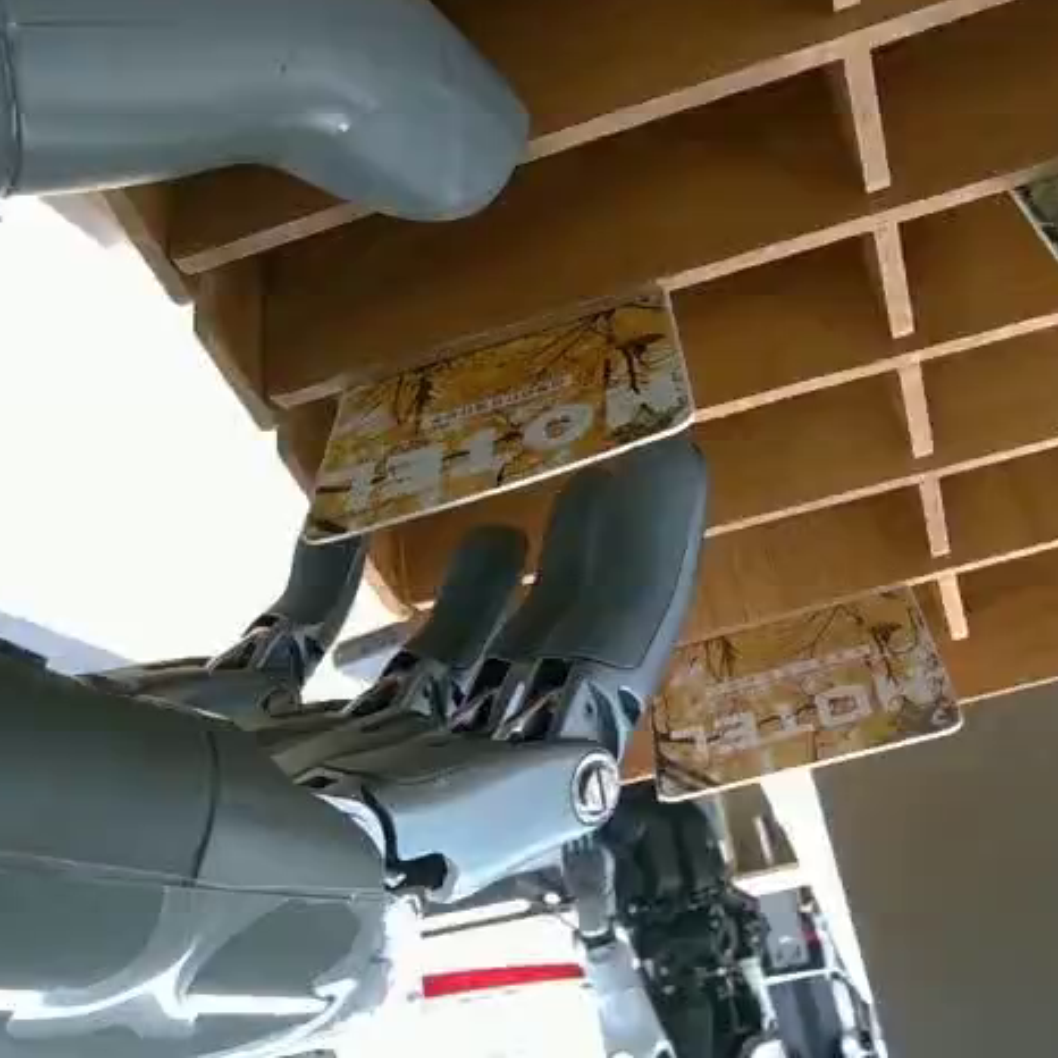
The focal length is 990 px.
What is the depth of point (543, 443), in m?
0.134
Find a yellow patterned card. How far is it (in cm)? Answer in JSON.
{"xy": [500, 416], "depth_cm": 14.3}
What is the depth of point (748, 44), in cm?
13.4
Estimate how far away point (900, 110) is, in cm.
15.1
